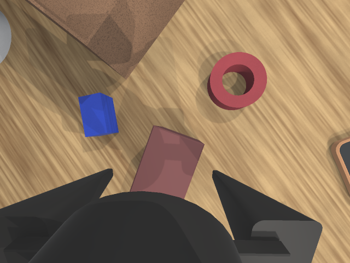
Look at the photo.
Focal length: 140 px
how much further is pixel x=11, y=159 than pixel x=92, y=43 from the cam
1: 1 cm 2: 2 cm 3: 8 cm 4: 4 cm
3

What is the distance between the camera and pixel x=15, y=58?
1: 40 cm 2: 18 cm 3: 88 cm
2

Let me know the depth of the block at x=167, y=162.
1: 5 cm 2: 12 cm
2

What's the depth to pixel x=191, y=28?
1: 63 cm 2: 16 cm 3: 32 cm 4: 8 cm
2

